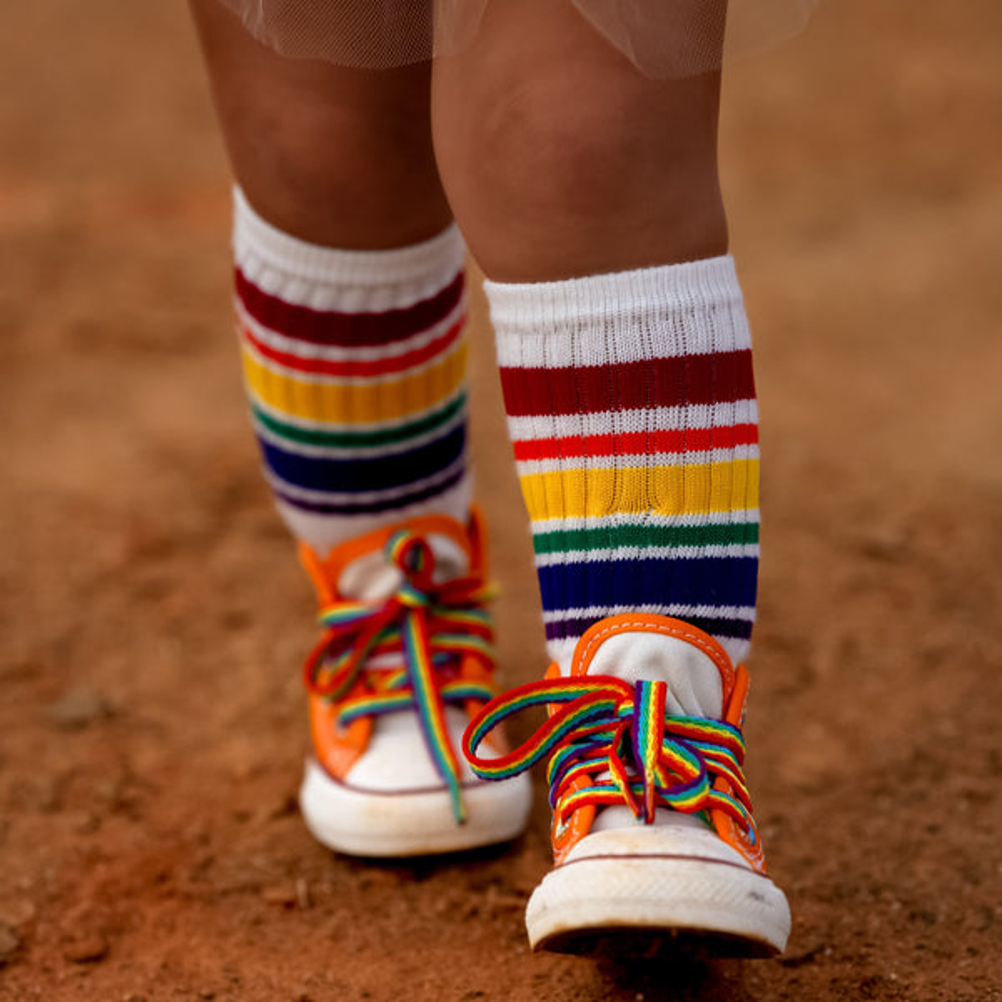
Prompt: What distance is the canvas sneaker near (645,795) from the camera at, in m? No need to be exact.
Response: In camera coordinates, the canvas sneaker near (645,795) has a depth of 0.55m.

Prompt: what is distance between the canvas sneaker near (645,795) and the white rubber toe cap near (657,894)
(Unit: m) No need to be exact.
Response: The direct distance between the canvas sneaker near (645,795) and the white rubber toe cap near (657,894) works out to 0.03m.

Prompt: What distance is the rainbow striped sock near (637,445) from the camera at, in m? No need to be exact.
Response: In this image, the depth of the rainbow striped sock near (637,445) is roughly 0.57m.

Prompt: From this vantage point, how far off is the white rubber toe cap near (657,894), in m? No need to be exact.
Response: The camera depth at the white rubber toe cap near (657,894) is 0.53m.

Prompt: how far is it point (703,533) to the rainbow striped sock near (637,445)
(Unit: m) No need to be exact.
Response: Taking depth into account, point (703,533) and the rainbow striped sock near (637,445) are 0.03m apart.

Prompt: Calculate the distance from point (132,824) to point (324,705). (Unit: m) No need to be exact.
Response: The real-world distance between point (132,824) and point (324,705) is approximately 0.08m.

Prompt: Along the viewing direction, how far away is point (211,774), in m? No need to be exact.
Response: From the viewpoint of this photo, point (211,774) is 0.77m away.

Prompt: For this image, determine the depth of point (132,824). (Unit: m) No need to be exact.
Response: From the lens, point (132,824) is about 0.74m away.

